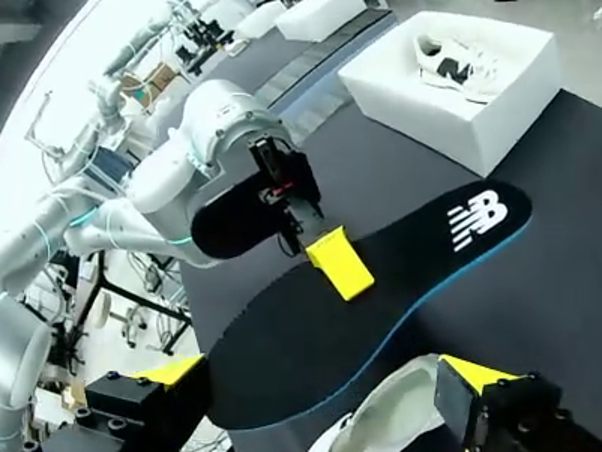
> Please report the distance between the lens and the insole located at column 377, row 313. [centimetres] Tell me briefly.
About 17.2 cm.
> How far does the point at column 508, row 20 lie from the point of view of this shot in centimetres? Tell me briefly.
I'd say 173.6 cm.
> Give me the direct distance from the point at column 527, row 48 to the insole located at column 377, row 313. [centimetres] Tell me briefly.
~62.2 cm
> Please identify which of the point at column 544, row 179 and the point at column 445, row 365 is nearest the camera. Tell me briefly.
The nearer one is the point at column 445, row 365.
